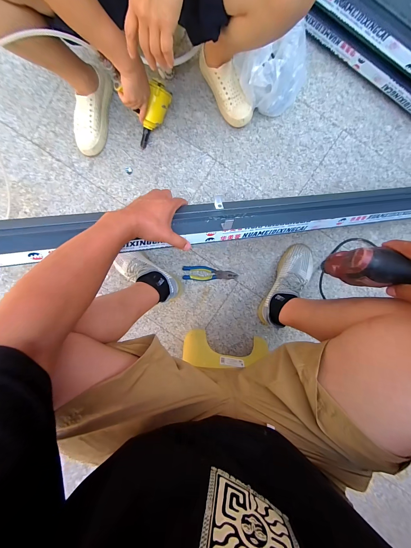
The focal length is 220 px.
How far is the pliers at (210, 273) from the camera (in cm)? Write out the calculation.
Edges: (183, 274), (238, 274)
Physical size across the line of sight: about 19.4 cm
Size in the image = 238 - 183 = 55 px
Depth = focal length * physical size / size in the image = 220 * 19.4 / 55 = 77.6 cm
